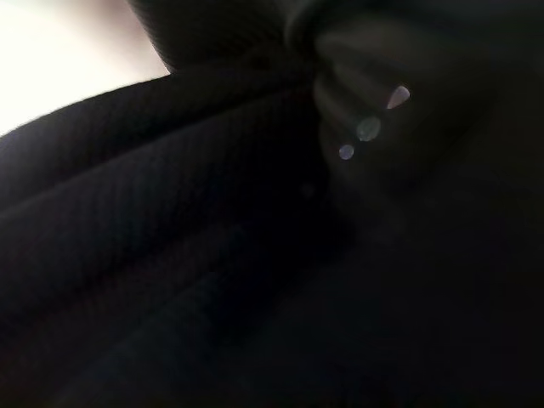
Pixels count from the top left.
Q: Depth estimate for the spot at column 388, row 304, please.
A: 6 centimeters
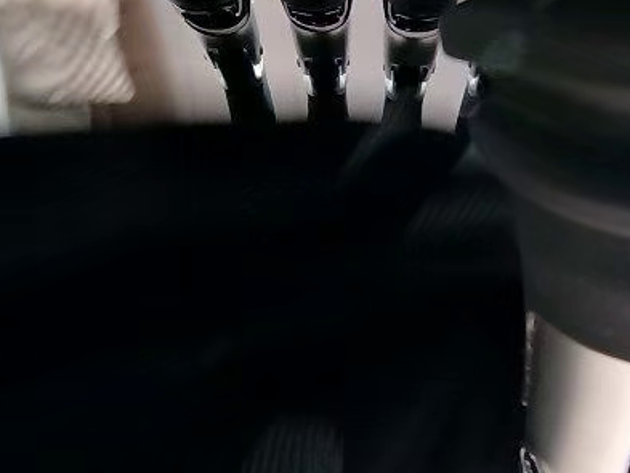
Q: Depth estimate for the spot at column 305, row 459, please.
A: 7 centimeters
